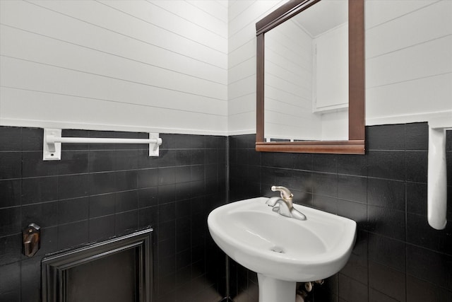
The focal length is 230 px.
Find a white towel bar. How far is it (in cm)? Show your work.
Position in the image: (58, 141)
Endpoints: (44, 143), (161, 142)
Size in pixels = √((161 - 44)² + (143 - 142)²) = 117 px
Actual size ≈ 36.9 cm
Distance = focal length × actual size / size in pixels = 230 × 36.9 / 117 = 72.5 cm
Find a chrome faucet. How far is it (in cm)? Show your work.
Position in the image: (284, 204)
Endpoints: (271, 187), (299, 219)
Size in pixels = √((299 - 271)² + (219 - 187)²) = 43 px
Actual size ≈ 15.1 cm
Distance = focal length × actual size / size in pixels = 230 × 15.1 / 43 = 80.8 cm
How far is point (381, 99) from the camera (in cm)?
68.2
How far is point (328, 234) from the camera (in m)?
0.72
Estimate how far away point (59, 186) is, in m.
0.75
